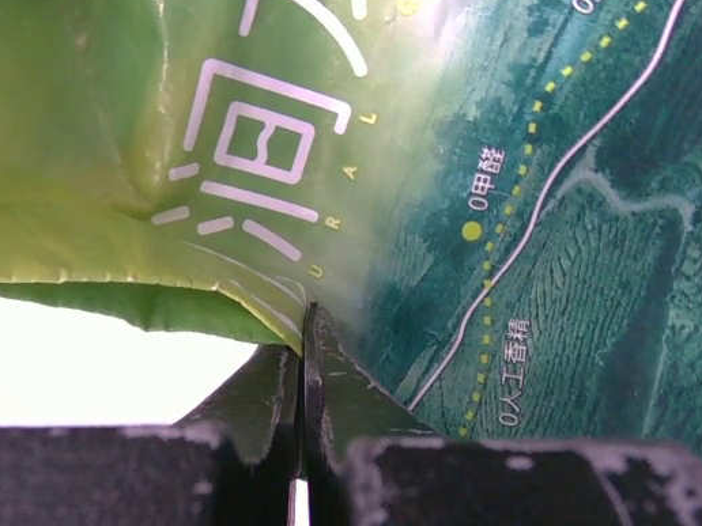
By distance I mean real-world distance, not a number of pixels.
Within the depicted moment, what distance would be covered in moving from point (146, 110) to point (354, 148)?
0.05 m

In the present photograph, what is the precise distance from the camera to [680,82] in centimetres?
14.0

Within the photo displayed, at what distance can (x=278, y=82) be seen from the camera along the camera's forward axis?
14.0 centimetres

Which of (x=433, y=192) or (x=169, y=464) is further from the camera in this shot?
(x=433, y=192)

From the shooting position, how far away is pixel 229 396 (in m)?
0.09

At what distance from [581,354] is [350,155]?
0.236 feet

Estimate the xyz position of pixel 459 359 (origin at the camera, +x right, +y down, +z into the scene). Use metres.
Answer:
(0.025, 0.023, 0.141)

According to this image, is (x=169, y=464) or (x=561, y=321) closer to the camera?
(x=169, y=464)

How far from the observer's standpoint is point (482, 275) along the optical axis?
0.14m

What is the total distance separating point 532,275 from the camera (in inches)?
5.56

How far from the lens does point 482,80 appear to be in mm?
140

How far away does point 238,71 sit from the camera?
0.456ft

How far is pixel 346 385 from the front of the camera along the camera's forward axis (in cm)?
9.5

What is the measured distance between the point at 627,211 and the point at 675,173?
0.01 m

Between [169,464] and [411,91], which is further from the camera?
[411,91]

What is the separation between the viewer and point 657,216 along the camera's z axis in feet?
0.46

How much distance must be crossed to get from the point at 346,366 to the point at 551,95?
8.2 centimetres

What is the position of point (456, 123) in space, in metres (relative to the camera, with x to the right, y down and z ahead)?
(0.025, -0.034, 0.141)

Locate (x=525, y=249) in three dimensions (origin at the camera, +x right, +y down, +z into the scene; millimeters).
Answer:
(41, -3, 141)

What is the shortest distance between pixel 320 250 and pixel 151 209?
0.141ft
